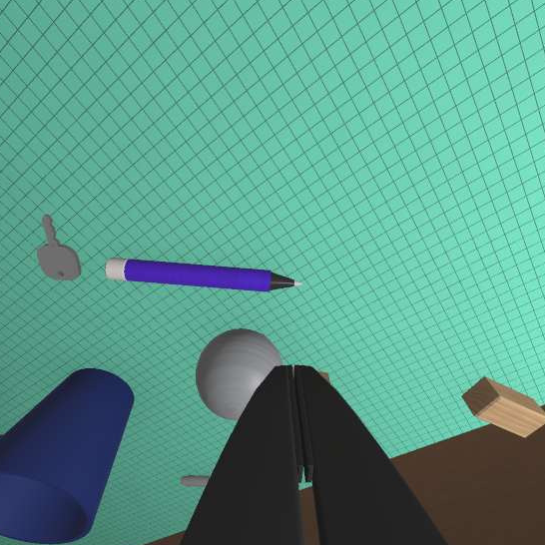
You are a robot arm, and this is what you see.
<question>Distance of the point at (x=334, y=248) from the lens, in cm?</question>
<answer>20.5 cm</answer>
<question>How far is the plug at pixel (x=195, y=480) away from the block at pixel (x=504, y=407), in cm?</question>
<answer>29.9 cm</answer>
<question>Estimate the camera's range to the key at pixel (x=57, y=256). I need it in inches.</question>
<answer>8.3 in</answer>
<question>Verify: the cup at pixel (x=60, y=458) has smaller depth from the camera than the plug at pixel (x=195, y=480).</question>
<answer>yes</answer>
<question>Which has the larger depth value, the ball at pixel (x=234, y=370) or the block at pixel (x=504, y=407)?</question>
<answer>the block</answer>
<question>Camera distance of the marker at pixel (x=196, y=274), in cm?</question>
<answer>20.1 cm</answer>
